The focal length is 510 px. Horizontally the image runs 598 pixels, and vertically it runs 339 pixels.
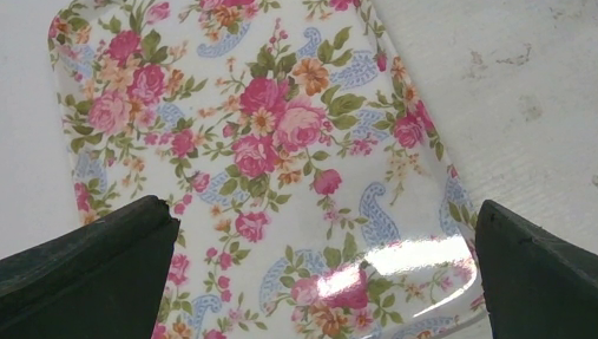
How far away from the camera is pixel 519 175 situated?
0.820 ft

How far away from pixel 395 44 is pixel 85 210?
215mm

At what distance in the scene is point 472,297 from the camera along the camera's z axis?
243 mm

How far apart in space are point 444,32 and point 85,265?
0.239m

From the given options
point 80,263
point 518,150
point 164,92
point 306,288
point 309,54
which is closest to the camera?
point 80,263

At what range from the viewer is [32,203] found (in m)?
0.361

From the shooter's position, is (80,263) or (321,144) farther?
(321,144)

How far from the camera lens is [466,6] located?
282mm

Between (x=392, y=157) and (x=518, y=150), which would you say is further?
(x=392, y=157)

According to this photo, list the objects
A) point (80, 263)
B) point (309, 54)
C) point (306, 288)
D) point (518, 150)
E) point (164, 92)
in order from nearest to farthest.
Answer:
1. point (80, 263)
2. point (518, 150)
3. point (306, 288)
4. point (309, 54)
5. point (164, 92)

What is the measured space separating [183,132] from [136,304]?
0.209 meters

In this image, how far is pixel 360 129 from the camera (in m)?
0.285

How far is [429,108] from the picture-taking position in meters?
0.276

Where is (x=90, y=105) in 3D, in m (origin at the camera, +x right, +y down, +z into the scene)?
(-0.143, -0.044, 0.361)

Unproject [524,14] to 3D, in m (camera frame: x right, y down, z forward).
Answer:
(0.124, -0.085, 0.269)

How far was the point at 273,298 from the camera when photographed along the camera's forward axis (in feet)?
0.916

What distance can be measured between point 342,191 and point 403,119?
52 mm

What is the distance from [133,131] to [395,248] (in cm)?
18.8

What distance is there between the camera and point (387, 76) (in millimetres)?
286

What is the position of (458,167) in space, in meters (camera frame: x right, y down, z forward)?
(0.084, -0.001, 0.262)

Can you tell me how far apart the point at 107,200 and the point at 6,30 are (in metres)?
0.187

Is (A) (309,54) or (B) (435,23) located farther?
(A) (309,54)

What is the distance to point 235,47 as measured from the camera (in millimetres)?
329
